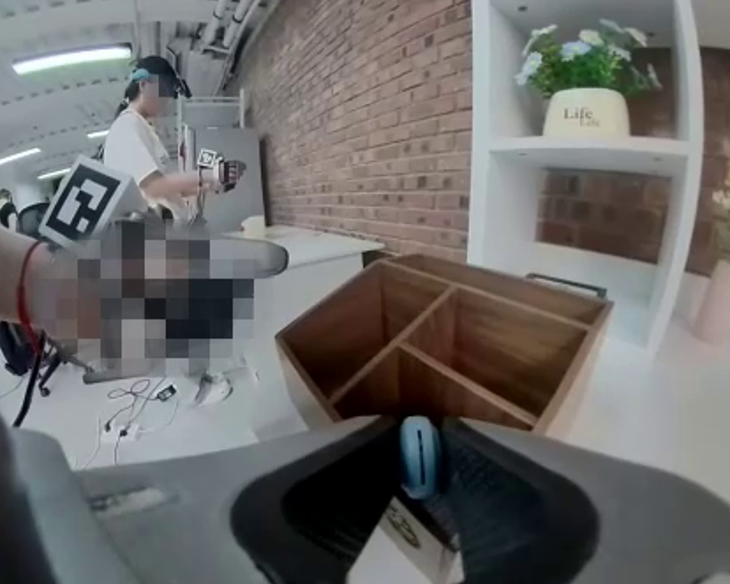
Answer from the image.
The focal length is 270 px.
Measured from the camera, is the spot at pixel (x=242, y=69) farther than the box seen at (x=454, y=341)?
yes

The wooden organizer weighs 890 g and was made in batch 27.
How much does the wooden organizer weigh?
890 g.

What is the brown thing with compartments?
A wooden organizer box.

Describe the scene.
A gripper is holding a small blue object near an open wooden organizer with several compartments. A white shelf with a potted plant stands beside it against a brick wall. In the background, a person in a white shirt and dark cap stands near a white table.

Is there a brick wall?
Yes, a brick wall runs along the back of the room.

